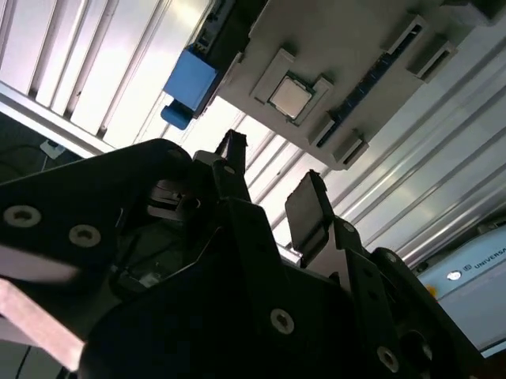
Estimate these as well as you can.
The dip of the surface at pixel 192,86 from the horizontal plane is 2°.
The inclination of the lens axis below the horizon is 58°.
